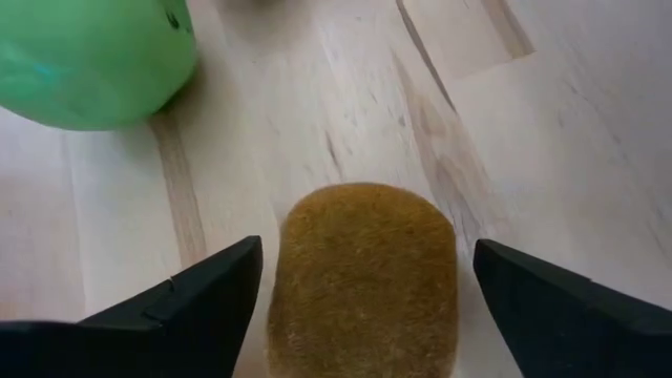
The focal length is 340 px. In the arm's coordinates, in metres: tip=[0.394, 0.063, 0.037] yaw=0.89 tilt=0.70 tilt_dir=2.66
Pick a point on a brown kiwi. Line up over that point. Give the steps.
Brown kiwi: at (363, 278)
Where the gripper would land: (370, 251)
Gap right in the image ≈ 0.000 m
Gap up in the image ≈ -0.011 m
Image right, in the arm's axes = (cos(yaw), sin(yaw)) = (cos(0.89), sin(0.89)) = (0.629, 0.777)
Image up, in the arm's axes = (-sin(yaw), cos(yaw)) = (-0.777, 0.629)
Move = gap right × image right + gap up × image up = 0.000 × (0.629, 0.777) + (-0.011) × (-0.777, 0.629) = (0.009, -0.007) m
Target = tip + move = (0.394, 0.063) + (0.009, -0.007) = (0.403, 0.056) m
Length of the move = √(0.009² + (-0.007)²) = 0.011 m
Already lined up (within 0.02 m)? 0.011 < 0.02, so yes
